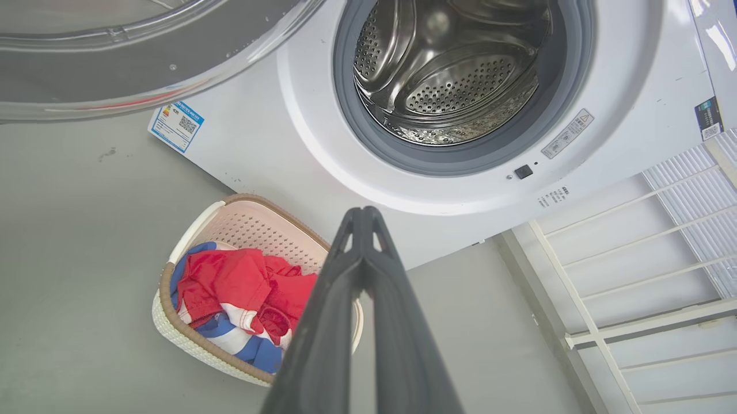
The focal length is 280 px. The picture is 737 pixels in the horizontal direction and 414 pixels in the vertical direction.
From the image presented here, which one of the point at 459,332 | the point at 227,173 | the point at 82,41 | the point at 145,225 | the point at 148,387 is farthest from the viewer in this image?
the point at 459,332

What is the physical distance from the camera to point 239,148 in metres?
0.51

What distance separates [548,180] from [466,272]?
0.86 metres

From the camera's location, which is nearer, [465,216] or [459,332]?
[465,216]

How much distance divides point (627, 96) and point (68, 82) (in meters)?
0.60

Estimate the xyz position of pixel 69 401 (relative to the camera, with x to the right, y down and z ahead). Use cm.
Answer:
(-37.1, 25.6, 32.2)

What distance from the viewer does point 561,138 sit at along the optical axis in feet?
1.39

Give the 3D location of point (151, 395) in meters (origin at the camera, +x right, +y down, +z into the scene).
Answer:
(-0.306, 0.283, 0.382)

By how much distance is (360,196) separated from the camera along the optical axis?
54.2 centimetres

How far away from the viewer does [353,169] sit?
1.717ft

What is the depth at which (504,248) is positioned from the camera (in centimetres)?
170.0

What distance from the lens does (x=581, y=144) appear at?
0.42 meters

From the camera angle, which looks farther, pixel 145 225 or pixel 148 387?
pixel 145 225

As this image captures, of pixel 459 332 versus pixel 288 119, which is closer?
pixel 288 119

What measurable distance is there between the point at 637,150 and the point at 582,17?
0.22 meters

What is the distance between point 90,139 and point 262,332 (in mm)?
460

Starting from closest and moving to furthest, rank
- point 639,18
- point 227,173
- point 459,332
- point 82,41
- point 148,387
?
point 82,41 → point 639,18 → point 148,387 → point 227,173 → point 459,332

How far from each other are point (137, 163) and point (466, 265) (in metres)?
1.22

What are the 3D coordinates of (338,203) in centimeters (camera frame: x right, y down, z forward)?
(-5.4, 1.0, 56.5)

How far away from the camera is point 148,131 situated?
0.55m

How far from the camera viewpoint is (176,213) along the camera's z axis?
517mm

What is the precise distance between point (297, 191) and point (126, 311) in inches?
12.84

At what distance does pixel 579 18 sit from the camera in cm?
31.5
